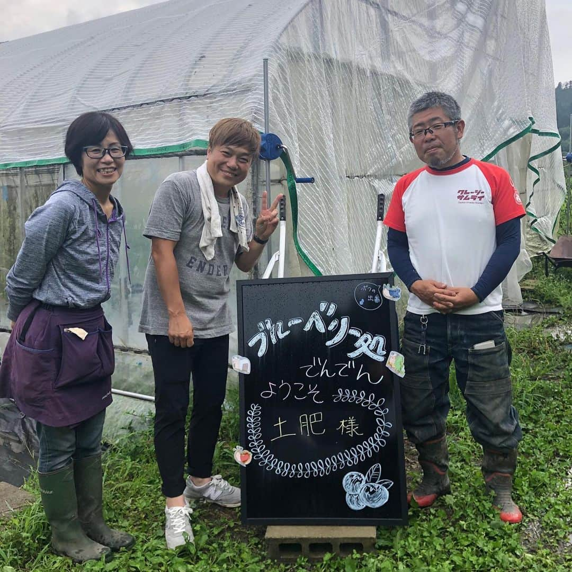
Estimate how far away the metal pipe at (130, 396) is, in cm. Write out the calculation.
Endpoints: (111, 391), (154, 399)
Actual span ≈ 33.1 cm
Span in pixels = √((154 − 111)² + (399 − 391)²) = 44 px
Focal length ≈ 590 px
Distance from the camera = focal length × actual span ÷ span in pixels = 590 × 33.1 ÷ 44 = 443.8 cm
